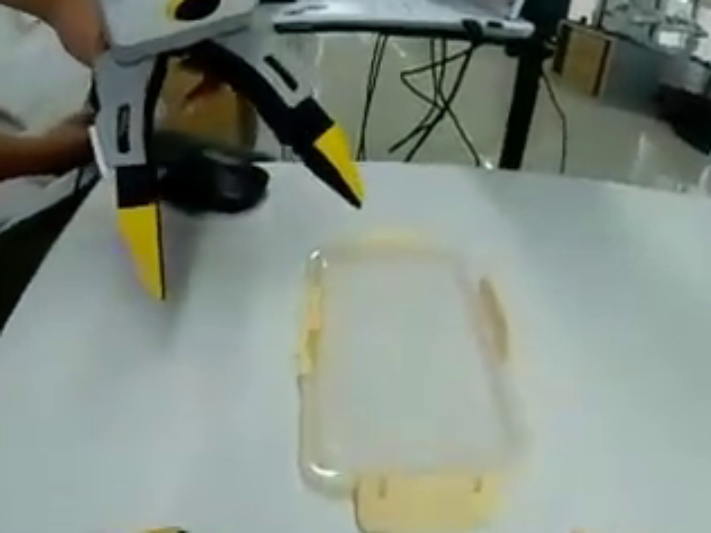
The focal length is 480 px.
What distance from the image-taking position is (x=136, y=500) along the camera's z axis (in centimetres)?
17.5

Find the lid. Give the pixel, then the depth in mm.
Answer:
[399, 385], 239 mm

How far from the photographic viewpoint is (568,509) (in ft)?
0.592

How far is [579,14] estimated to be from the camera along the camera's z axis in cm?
433.4

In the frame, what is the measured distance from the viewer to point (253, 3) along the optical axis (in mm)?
212

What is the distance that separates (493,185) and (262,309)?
0.269 m

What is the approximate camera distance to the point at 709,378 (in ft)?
0.810

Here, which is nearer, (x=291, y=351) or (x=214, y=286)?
(x=291, y=351)

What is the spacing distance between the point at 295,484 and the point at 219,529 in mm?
40

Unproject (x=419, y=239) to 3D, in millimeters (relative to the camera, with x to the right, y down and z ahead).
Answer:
(48, -20, 353)

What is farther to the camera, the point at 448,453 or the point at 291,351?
the point at 291,351

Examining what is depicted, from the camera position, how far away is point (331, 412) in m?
0.223

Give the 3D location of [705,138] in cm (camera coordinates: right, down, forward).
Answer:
(318.3, -126.7, 338.9)

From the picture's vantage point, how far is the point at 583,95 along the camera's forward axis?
4.011m

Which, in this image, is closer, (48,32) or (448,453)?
(448,453)

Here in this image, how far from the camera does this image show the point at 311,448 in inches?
8.09

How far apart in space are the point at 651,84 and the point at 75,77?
15.380 feet

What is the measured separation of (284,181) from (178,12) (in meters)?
0.238
